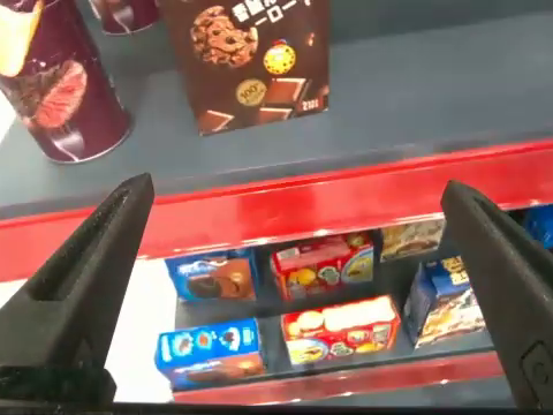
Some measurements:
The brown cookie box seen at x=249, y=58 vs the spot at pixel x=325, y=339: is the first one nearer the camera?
yes
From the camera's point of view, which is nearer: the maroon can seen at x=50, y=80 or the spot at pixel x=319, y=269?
the maroon can seen at x=50, y=80
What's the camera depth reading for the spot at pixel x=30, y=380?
6.0 cm
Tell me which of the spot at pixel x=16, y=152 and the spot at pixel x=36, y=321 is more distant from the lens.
the spot at pixel x=16, y=152
